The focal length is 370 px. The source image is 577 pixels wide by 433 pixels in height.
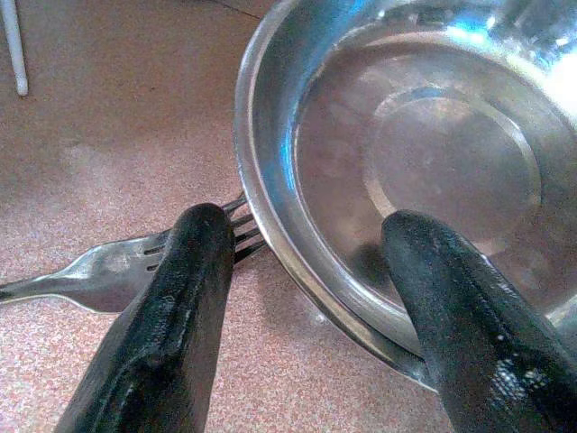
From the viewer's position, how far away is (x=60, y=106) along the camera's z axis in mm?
139

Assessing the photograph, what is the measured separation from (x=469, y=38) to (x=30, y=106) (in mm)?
184

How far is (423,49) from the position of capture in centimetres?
15.9

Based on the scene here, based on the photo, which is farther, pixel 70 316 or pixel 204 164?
pixel 204 164

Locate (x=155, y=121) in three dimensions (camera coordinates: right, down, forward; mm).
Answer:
(-55, -39, 146)

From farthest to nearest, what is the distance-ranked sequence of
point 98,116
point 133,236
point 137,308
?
point 98,116 → point 133,236 → point 137,308

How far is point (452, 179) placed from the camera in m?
0.144

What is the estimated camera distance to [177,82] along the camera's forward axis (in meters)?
0.160

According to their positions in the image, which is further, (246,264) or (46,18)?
(46,18)

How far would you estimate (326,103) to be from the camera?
0.144 m

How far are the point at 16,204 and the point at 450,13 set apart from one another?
0.593 ft

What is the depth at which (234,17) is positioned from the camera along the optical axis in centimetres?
19.7

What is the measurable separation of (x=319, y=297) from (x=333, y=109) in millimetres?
82

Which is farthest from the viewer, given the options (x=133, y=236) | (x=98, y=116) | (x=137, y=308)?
(x=98, y=116)

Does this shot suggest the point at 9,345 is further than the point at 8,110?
No

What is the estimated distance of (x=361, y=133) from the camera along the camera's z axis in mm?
145

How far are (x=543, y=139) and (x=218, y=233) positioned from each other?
14.7cm

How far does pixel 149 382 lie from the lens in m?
0.055

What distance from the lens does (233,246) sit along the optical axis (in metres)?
0.107

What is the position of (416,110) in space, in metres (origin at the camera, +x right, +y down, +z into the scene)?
(0.053, -0.046, 0.154)

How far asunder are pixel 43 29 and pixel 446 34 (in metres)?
0.180

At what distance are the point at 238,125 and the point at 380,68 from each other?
80 millimetres

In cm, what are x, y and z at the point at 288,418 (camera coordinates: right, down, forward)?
(-0.1, 5.4, 9.8)
